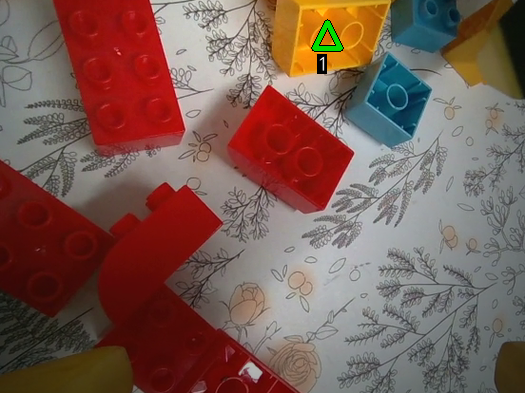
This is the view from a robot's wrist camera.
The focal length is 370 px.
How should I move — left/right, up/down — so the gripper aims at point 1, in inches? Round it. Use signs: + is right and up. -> +0, +3
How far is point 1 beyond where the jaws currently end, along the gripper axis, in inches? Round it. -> 5
